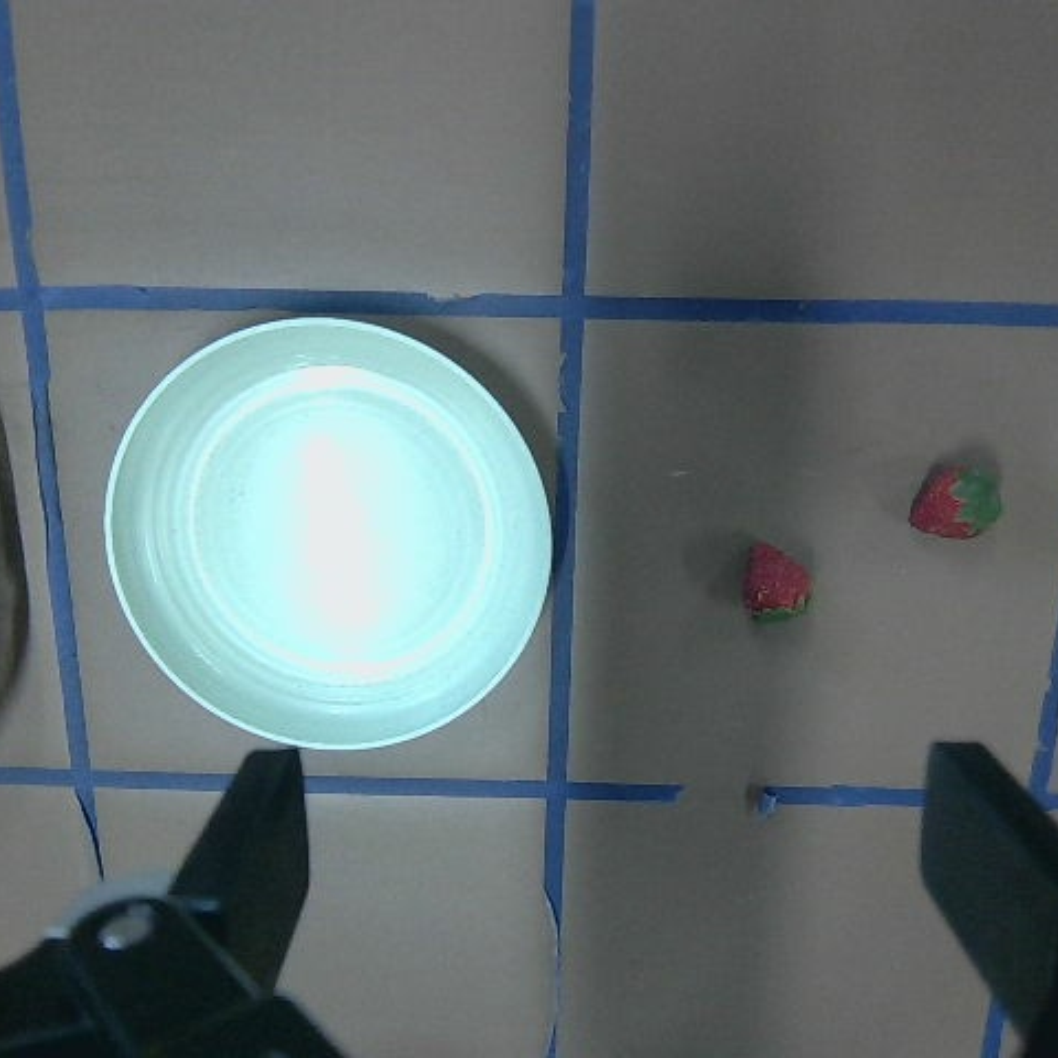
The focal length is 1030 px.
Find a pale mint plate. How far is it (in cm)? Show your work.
Location: (327, 512)
Edges: (106, 534), (549, 534)
Apparent size = 549 - 106 = 443 px
Real size ≈ 19.5 cm
Distance from the camera = focal length * real size / apparent size = 1030 * 19.5 / 443 = 45.3 cm
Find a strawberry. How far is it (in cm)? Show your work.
Location: (957, 501)
Edges: (949, 536), (966, 468)
Apparent size = sqrt((966 - 949)^2 + (536 - 468)^2) = 70 px
Real size ≈ 3.0 cm
Distance from the camera = focal length * real size / apparent size = 1030 * 3.0 / 70 = 44.1 cm
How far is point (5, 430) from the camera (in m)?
0.466
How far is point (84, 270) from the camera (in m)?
0.446
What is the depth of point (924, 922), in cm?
53.2
